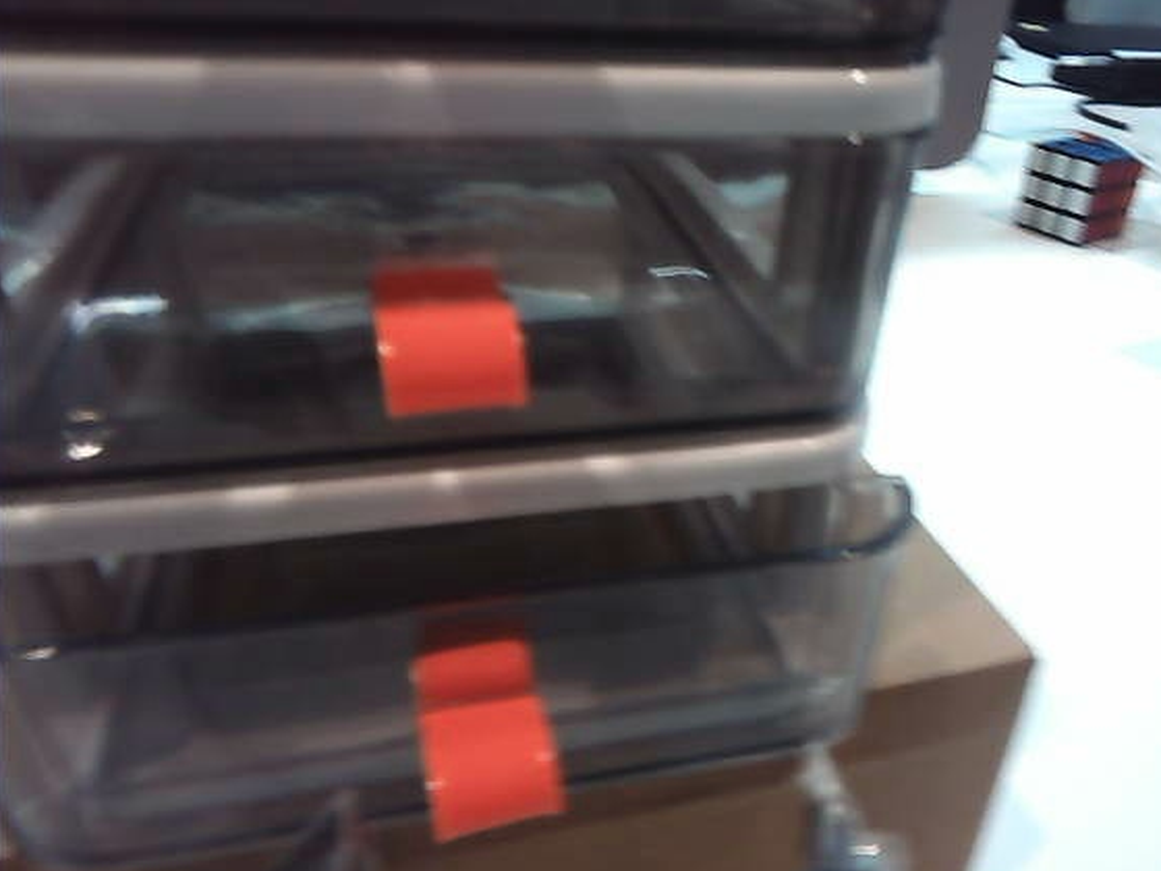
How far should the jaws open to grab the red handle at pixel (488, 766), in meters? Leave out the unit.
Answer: 0.018
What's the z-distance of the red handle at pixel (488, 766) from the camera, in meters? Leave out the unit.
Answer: 0.130
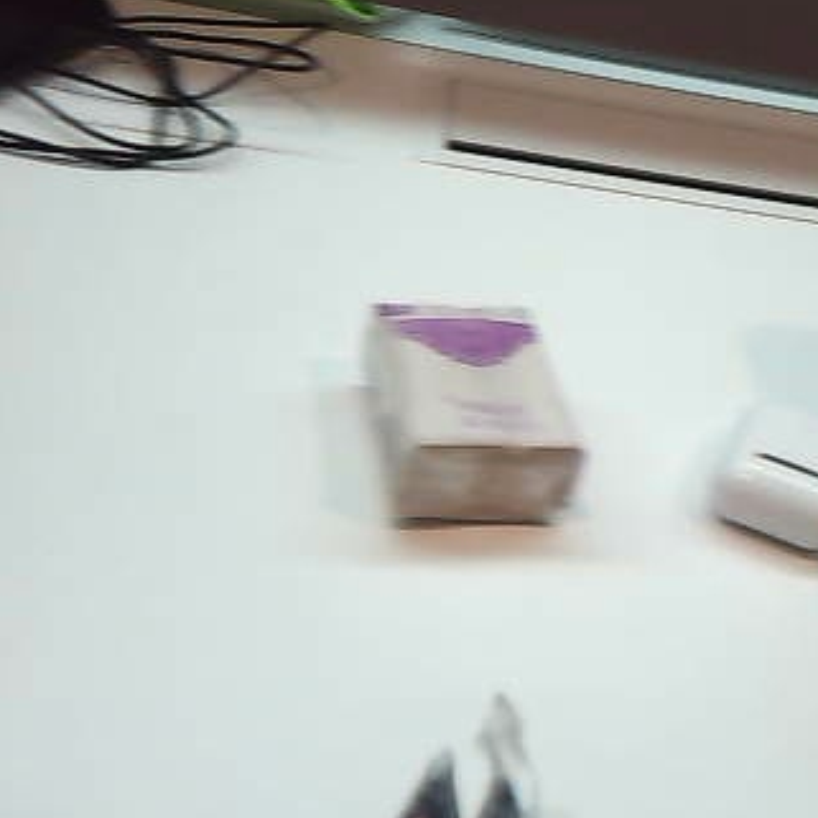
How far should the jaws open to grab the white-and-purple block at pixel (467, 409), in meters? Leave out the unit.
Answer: 0.057
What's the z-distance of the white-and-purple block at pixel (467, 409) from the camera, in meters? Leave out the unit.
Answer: 0.319
